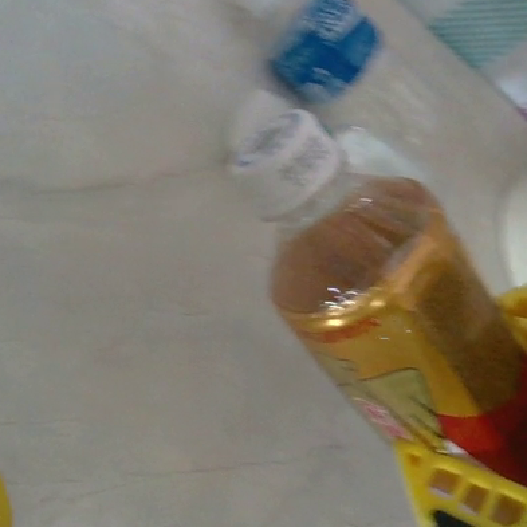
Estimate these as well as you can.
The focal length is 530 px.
Prompt: A curtain is lowered over the photo from its top edge. Which of the blurred blue-labelled bottle seen at column 325, row 43 or the orange bottle seen at column 396, row 298 gets covered first?
Response: the blurred blue-labelled bottle

Prompt: Would the orange bottle seen at column 396, row 298 need a longer hook than the blurred blue-labelled bottle seen at column 325, row 43 to pull it in to the camera?
Response: no

Prompt: A hand reaching in from which edge of the photo is more likely to knock the orange bottle seen at column 396, row 298, right or left?
Response: right

Prompt: Which of the blurred blue-labelled bottle seen at column 325, row 43 or the orange bottle seen at column 396, row 298 has the larger y coordinate if y increases upward in the image?
Response: the blurred blue-labelled bottle

Prompt: With sorted(objs, key=lambda o: -o.x), would the orange bottle seen at column 396, row 298 appear before or after a detection at the image's centre column?
Response: before

